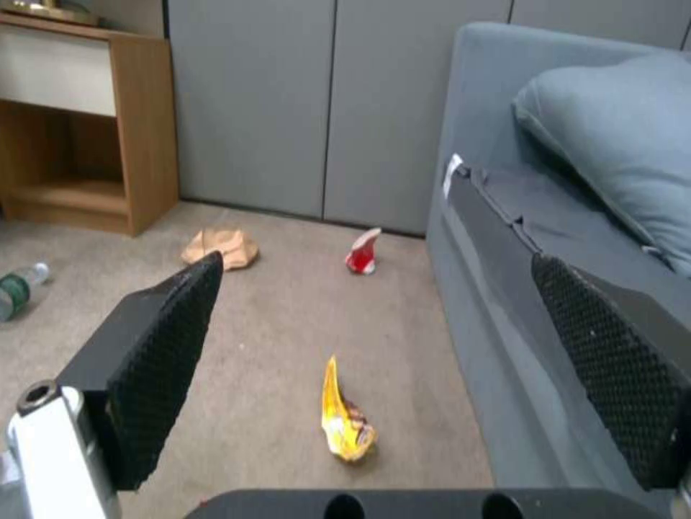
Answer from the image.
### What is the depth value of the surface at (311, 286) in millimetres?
The surface at (311, 286) sits about 1008 millimeters away.

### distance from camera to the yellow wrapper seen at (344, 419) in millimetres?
It's roughly 610 millimeters from the lens.

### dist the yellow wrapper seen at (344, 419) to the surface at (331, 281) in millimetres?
About 466 millimeters apart.

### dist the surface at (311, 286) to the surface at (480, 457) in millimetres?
560 millimeters

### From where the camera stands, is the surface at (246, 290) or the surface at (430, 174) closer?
The nearer one is the surface at (246, 290).

